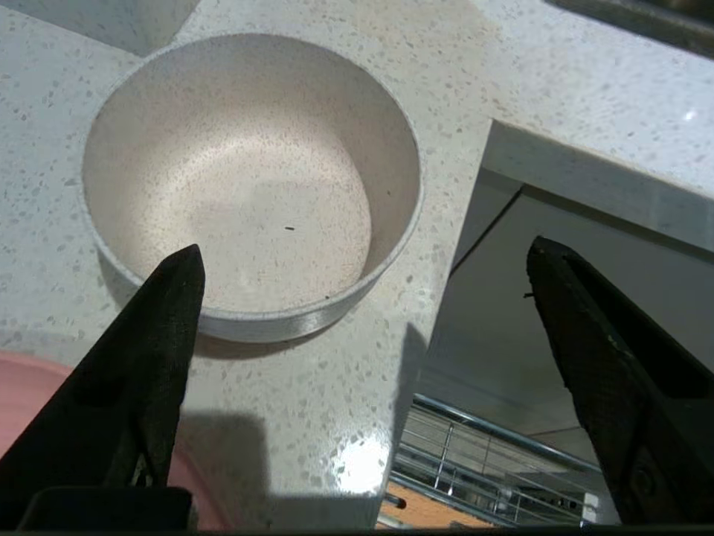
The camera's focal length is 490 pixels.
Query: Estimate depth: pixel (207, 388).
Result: 17.2cm
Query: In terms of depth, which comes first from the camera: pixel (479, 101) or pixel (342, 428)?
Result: Pixel (342, 428)
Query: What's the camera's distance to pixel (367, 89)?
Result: 18.8cm
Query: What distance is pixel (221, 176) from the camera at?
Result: 20.5cm
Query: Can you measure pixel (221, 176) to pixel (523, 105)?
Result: 14.4cm
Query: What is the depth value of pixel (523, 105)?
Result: 23.1cm
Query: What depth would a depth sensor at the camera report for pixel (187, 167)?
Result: 20.4cm
